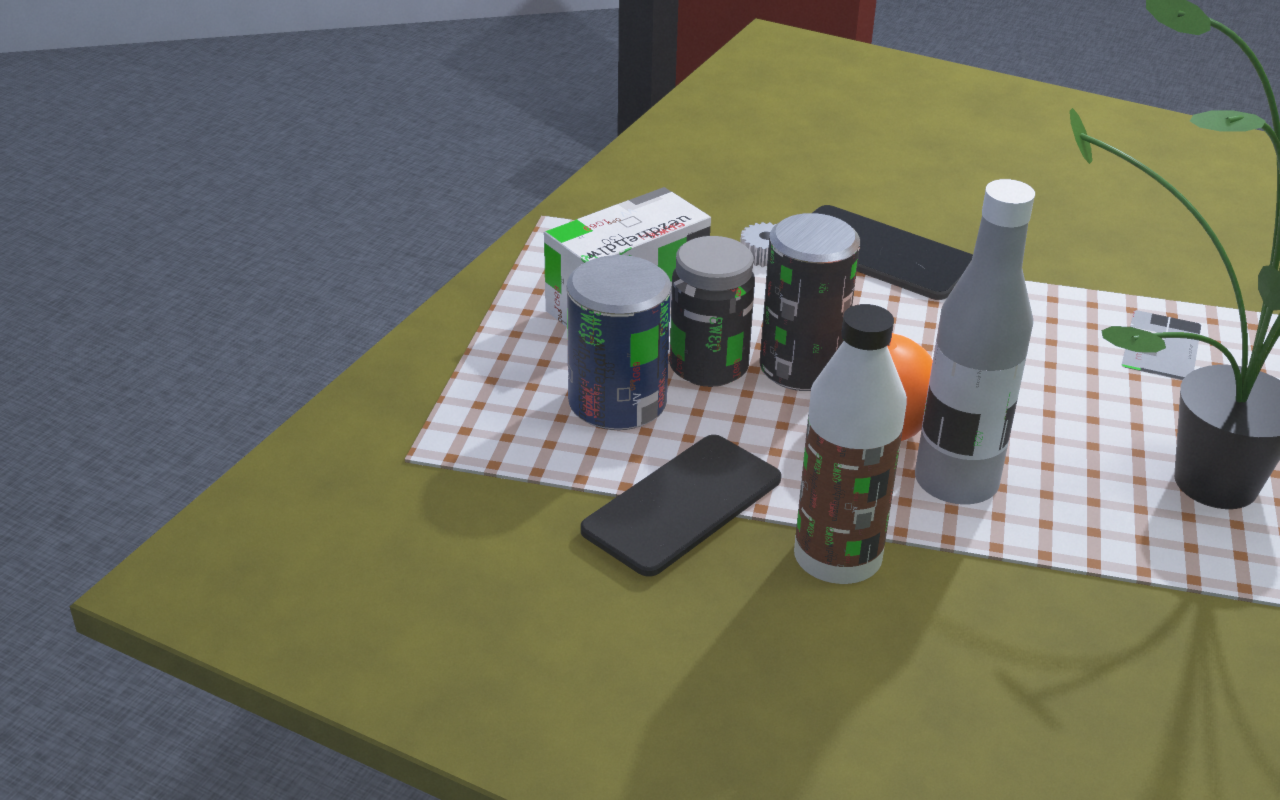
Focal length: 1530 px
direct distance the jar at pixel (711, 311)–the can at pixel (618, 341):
3 inches
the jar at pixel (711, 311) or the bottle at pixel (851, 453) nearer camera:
the bottle
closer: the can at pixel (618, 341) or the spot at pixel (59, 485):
the can at pixel (618, 341)
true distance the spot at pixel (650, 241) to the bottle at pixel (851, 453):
13 inches
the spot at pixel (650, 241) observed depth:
47 inches
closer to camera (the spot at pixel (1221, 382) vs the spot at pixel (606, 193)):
the spot at pixel (1221, 382)
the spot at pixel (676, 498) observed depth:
41 inches
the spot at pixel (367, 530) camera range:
41 inches
